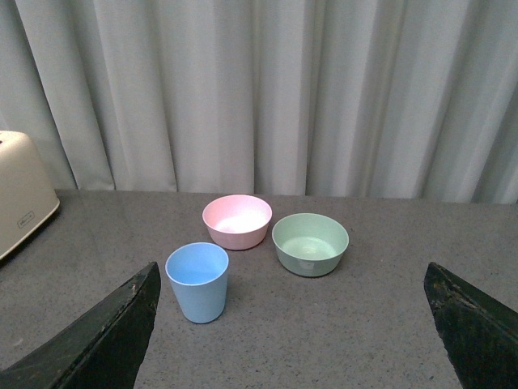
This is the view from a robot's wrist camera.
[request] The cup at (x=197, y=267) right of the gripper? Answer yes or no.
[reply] no
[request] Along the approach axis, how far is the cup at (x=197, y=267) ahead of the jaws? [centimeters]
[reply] Estimated 26.0 cm.
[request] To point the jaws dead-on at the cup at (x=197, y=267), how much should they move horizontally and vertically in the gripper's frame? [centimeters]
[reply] Move the gripper 9.5 cm left and 23.5 cm down.
